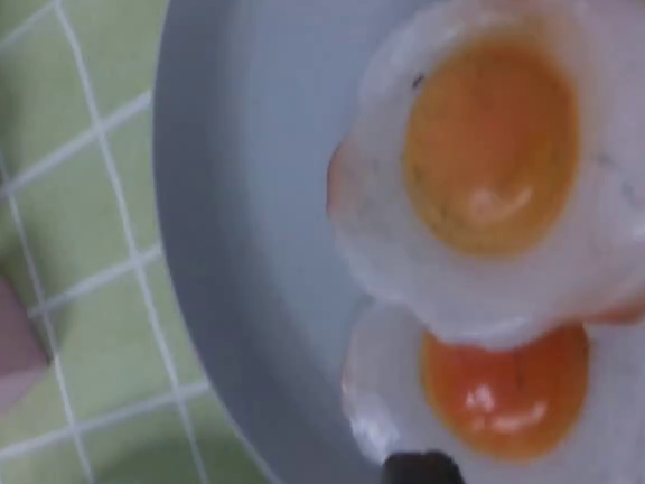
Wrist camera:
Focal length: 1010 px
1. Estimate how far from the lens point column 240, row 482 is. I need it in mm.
about 272 millimetres
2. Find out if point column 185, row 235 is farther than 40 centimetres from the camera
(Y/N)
N
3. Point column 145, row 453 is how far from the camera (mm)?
about 293 millimetres
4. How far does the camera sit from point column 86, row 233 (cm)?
about 29.9 centimetres
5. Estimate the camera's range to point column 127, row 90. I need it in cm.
about 28.5 centimetres
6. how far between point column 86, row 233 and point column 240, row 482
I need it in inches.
about 3.4 inches
